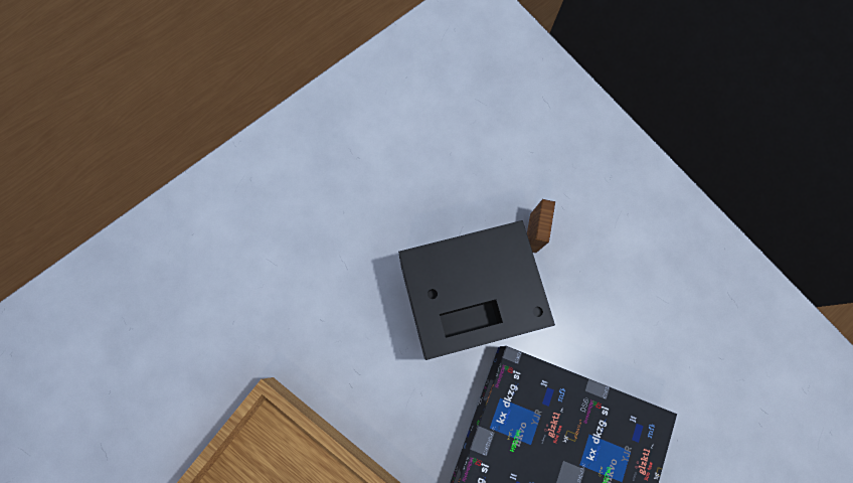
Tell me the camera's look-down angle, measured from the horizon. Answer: 77°
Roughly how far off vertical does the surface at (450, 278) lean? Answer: 90°
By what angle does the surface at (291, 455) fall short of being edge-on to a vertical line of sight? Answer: 90°
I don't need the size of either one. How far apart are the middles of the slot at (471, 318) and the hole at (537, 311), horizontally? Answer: 2 inches
